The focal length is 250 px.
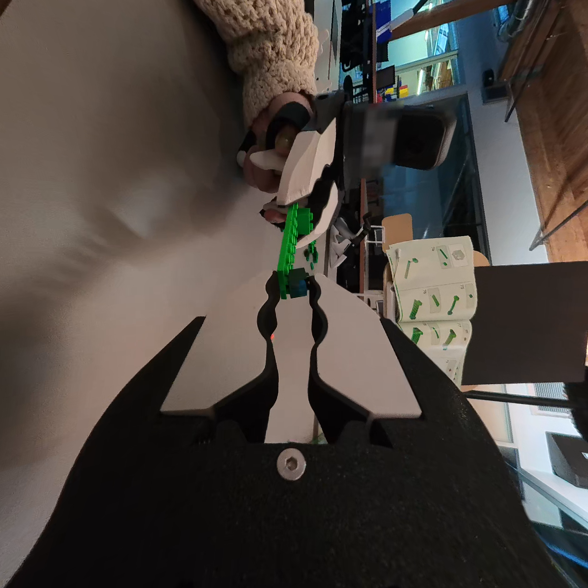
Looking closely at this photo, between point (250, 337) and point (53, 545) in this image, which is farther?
point (250, 337)

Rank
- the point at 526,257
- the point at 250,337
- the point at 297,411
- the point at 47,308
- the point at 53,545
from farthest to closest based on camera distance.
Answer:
the point at 526,257, the point at 297,411, the point at 47,308, the point at 250,337, the point at 53,545

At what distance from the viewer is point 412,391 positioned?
6.8cm

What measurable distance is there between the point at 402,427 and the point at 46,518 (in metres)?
0.157

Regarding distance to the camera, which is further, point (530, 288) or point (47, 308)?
point (530, 288)

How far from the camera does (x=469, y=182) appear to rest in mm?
4264

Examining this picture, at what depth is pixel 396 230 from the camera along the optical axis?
2.042 meters

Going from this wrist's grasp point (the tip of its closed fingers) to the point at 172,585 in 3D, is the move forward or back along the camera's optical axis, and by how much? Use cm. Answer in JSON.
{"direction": "back", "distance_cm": 10.7}

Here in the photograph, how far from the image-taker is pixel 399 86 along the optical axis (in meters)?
4.697

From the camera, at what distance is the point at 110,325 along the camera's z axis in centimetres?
13.4

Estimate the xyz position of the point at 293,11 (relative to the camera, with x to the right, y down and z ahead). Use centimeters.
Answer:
(0.0, -23.2, 20.3)

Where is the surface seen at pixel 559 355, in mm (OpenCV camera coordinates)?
(616, 143, 573)

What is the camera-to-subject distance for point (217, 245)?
0.224m

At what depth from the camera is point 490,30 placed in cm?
447.1

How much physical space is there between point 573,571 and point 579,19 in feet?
20.359

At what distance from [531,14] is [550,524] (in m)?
6.204

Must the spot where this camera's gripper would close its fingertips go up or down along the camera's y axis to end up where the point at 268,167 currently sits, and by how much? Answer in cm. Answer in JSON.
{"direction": "up", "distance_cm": 8.3}

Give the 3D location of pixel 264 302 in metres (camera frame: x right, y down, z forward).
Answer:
(-0.012, 0.003, 0.101)

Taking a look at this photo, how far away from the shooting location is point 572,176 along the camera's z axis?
3.450 m

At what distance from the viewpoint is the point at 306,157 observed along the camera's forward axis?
154 millimetres

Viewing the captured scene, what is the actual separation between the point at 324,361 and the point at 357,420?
0.73 inches

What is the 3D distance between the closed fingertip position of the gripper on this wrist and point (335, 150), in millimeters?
136

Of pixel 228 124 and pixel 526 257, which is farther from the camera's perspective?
pixel 526 257

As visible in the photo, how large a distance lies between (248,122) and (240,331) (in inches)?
9.58

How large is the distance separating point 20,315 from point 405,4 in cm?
738.7

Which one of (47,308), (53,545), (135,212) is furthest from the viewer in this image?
(135,212)

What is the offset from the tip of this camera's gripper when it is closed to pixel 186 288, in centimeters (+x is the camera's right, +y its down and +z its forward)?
(-8.2, 0.6, 4.5)
